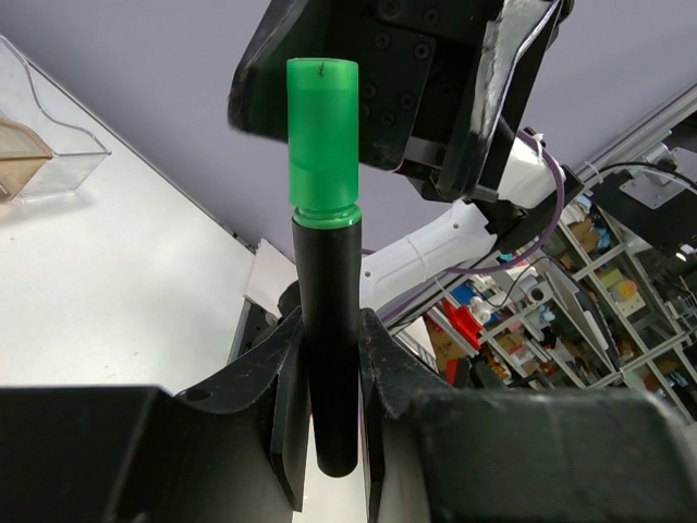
Compared with the spot at (356,17), is the green-capped highlighter @ (325,283) farther from the camera? No.
ok so the spot at (84,475) and the spot at (267,177), which one is further away from the camera in this shot
Answer in a sentence. My answer is the spot at (267,177).
distance camera the spot at (1,277)
Answer in a sentence. It's about 13.7 inches away.
